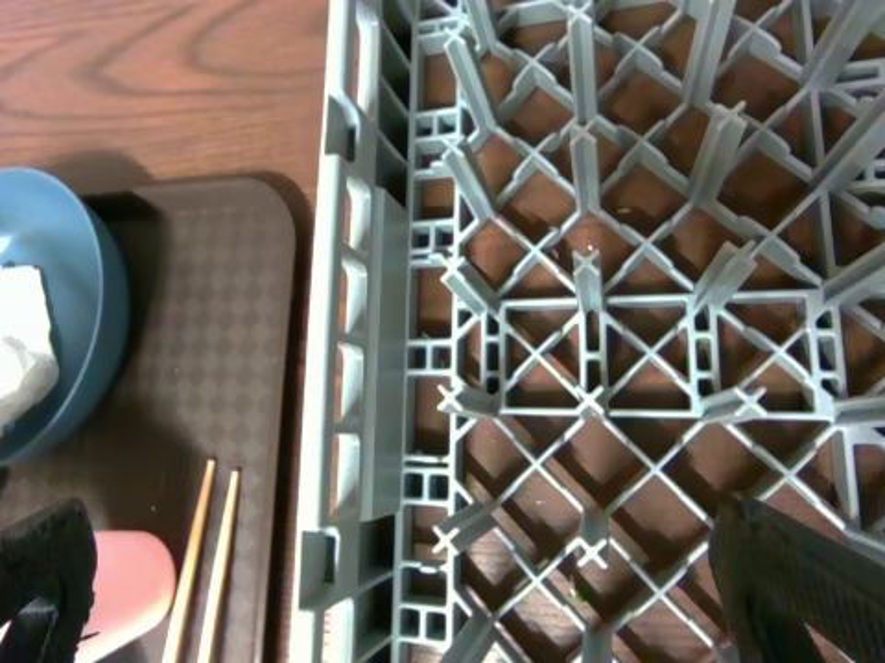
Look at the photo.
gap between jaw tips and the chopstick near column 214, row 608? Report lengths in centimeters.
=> 30.2
